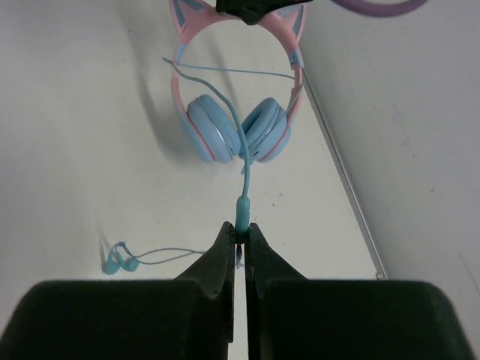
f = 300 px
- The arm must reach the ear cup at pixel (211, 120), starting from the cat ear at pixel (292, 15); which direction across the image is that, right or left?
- Left
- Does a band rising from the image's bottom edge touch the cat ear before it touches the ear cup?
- No
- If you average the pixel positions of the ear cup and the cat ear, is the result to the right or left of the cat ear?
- Left
